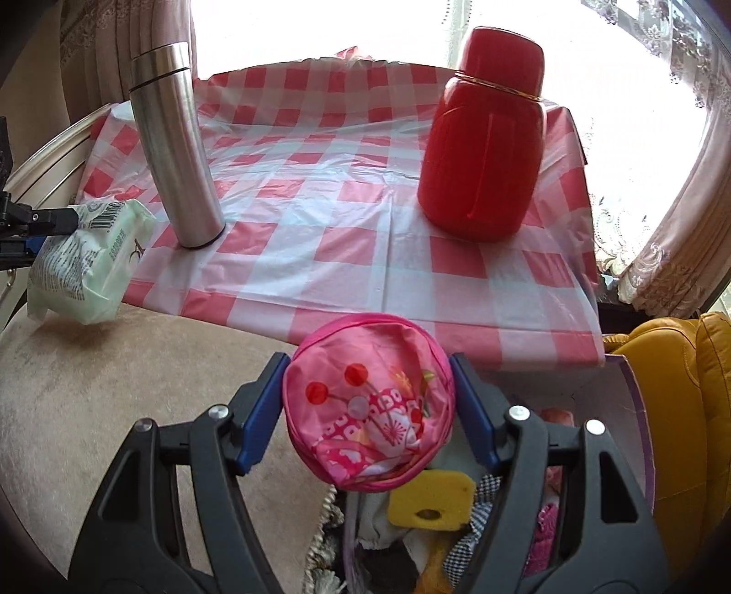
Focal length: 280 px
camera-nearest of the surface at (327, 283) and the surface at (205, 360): surface at (205, 360)
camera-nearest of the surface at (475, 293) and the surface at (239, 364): surface at (239, 364)
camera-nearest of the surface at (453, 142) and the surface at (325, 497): surface at (325, 497)
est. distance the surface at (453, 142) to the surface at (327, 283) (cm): 18
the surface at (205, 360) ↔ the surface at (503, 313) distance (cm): 23
